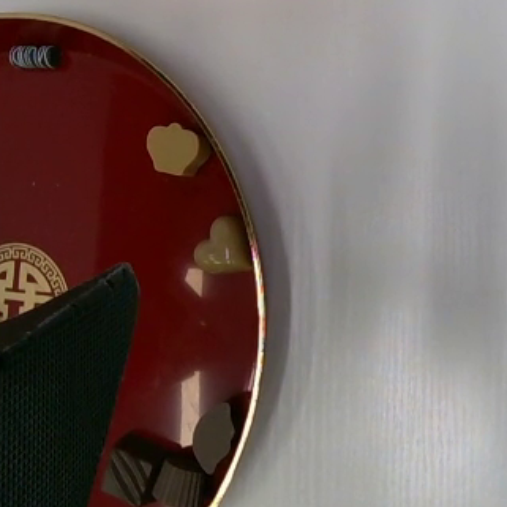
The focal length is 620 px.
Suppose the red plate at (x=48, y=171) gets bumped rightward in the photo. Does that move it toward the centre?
yes
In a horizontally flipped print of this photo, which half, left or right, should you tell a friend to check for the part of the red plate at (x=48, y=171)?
right
